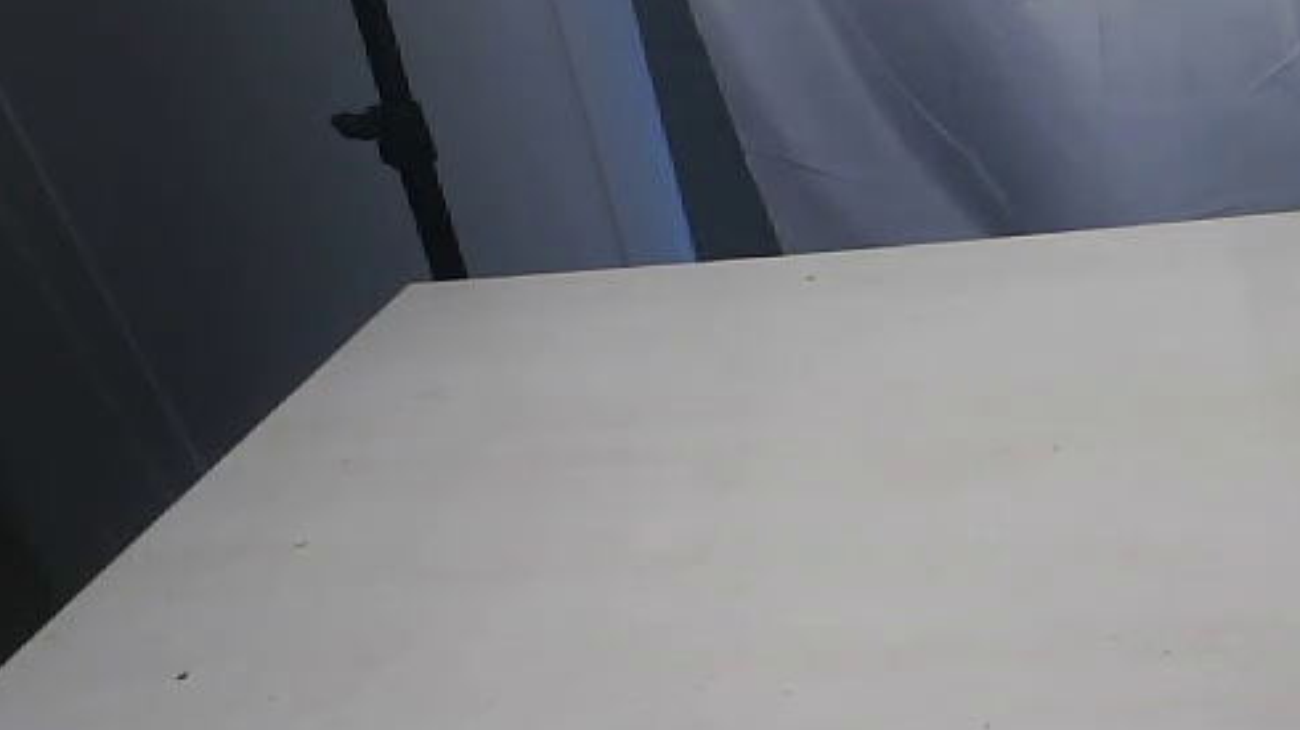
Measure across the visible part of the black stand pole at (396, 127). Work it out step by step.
Actual size ≈ 4.2 cm
Edge pixels: (358, 140), (426, 117)
Apparent size = √((426 - 358)² + (140 - 117)²) = 72 px
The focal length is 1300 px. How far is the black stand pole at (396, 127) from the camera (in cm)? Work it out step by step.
Depth = focal length · actual size / apparent size = 1300 · 4.2 / 72 = 75.8 cm
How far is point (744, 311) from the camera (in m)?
0.652
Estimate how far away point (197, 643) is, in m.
0.478
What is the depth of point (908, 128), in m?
0.911
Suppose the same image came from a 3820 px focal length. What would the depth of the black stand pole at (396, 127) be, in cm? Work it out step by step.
Depth = focal length · actual size / apparent size = 3820 · 4.2 / 72 = 222.8 cm
